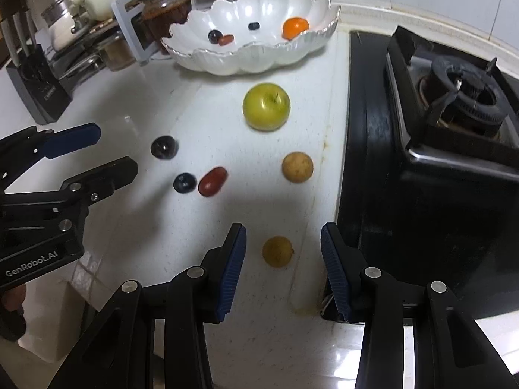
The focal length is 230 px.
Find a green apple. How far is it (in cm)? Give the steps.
Pixel: (266, 106)
Opposite edges: (266, 82), (266, 132)
Apparent span = 132 - 82 = 50 px
Real span ≈ 4.9 cm
Distance = focal length · real span / apparent span = 230 · 4.9 / 50 = 22.5 cm
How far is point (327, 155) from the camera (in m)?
0.22
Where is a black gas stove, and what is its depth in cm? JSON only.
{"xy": [458, 119], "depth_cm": 19.4}
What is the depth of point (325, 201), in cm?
19.1
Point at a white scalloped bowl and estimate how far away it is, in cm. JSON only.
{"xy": [250, 63], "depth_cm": 25.3}
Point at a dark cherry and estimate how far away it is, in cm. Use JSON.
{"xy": [164, 147], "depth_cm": 22.1}
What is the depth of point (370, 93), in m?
0.26
